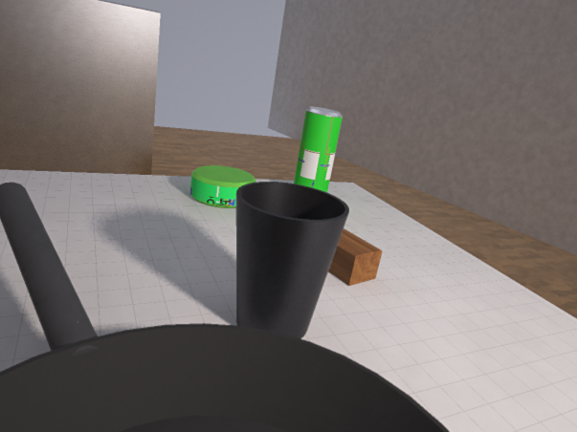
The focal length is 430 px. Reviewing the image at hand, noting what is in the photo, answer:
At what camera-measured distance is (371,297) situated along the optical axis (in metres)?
0.398

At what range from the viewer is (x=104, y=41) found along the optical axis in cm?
140.9

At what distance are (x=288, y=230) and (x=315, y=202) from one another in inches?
2.88

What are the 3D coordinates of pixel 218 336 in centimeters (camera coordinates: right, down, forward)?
(-4.0, 6.9, 24.8)

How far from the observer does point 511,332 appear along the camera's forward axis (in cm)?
37.7

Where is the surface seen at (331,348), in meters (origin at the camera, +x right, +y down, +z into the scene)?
(0.032, 0.099, 0.318)

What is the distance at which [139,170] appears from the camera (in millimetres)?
1609

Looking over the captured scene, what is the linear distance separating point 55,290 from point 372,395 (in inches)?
7.24

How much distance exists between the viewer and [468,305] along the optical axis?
0.412 metres

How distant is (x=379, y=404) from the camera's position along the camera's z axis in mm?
222

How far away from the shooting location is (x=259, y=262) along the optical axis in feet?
0.936

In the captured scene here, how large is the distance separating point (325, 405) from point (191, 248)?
0.245m

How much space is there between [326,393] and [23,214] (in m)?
0.229

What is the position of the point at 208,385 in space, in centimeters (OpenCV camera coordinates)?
(-4.5, 9.5, 24.3)

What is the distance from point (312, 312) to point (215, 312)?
78 millimetres

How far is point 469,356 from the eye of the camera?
13.11 inches

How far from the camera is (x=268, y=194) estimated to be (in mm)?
335

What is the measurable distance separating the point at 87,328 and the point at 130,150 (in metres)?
1.445
